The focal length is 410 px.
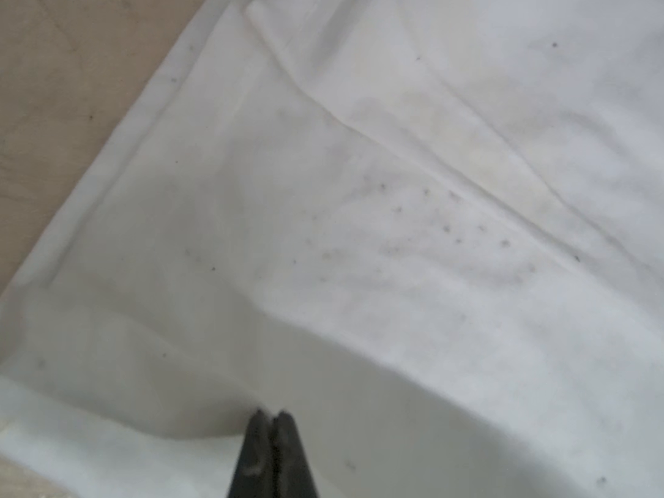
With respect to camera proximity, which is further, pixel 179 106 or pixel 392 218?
pixel 392 218

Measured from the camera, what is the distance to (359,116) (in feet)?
0.471

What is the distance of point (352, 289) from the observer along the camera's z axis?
14.8cm

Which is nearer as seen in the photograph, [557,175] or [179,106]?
[179,106]

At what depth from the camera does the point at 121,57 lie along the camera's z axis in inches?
4.85

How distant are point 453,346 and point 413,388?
2.0 centimetres

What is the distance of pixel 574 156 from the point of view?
16.3 centimetres

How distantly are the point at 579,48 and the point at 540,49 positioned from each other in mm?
14

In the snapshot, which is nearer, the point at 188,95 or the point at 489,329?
the point at 188,95

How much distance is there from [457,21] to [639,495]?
0.569ft

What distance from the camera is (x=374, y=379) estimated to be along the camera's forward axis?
152mm

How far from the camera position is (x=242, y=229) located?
0.449 ft

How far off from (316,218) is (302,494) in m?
0.084

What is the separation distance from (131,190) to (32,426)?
0.245 feet

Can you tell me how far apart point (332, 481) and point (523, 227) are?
4.23 inches

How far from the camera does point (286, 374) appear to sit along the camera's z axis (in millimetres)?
144

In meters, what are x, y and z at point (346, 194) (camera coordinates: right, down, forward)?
(0.004, -0.019, 0.145)

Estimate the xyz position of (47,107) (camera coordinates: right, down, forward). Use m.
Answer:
(-0.093, -0.043, 0.118)

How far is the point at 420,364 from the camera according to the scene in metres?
0.155

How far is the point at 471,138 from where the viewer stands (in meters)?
0.154

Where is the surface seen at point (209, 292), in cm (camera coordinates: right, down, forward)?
(-4.2, 1.3, 13.6)
